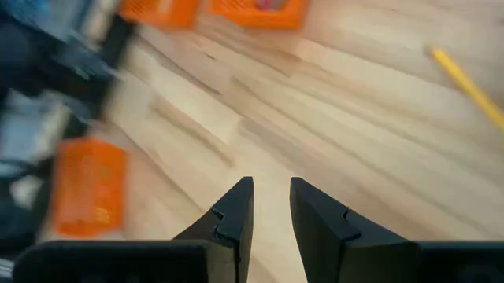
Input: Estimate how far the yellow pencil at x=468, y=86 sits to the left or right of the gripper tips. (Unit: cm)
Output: Right 17.7 centimetres
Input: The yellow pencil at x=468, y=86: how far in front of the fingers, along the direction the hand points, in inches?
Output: 4.9 inches
